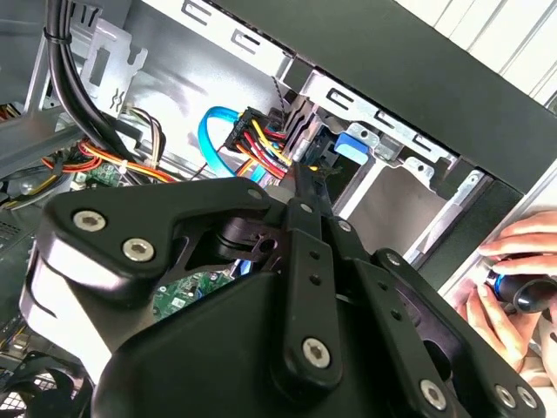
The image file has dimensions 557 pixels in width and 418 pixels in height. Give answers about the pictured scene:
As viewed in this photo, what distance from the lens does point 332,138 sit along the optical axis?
0.175 metres

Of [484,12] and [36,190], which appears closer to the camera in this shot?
[484,12]

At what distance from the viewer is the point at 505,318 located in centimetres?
38.5

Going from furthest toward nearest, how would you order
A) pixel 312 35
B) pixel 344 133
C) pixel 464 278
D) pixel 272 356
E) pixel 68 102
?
pixel 464 278, pixel 68 102, pixel 344 133, pixel 312 35, pixel 272 356

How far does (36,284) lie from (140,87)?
10.69 inches

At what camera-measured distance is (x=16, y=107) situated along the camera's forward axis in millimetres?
273

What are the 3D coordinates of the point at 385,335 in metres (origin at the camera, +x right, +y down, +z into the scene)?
(0.024, 0.029, 0.076)

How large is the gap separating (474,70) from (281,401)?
0.484 ft

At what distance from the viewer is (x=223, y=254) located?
0.113 metres

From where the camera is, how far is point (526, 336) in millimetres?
401

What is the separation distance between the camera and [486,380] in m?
0.080

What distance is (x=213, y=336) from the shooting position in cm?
6.6

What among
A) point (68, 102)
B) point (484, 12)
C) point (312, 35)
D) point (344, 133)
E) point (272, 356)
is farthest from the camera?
point (484, 12)

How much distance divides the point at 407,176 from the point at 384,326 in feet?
0.668

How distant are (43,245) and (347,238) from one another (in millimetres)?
88

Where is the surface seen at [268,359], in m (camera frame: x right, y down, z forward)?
(-0.002, 0.029, 0.066)

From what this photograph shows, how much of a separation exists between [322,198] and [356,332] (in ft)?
0.219

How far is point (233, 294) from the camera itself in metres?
0.078

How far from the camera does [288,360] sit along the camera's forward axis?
6.0cm

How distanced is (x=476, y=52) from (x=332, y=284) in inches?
12.29

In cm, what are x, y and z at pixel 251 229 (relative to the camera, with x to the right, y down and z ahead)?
(-0.8, 0.7, 11.0)

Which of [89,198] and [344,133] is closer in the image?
[89,198]

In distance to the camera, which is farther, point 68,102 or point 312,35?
point 68,102
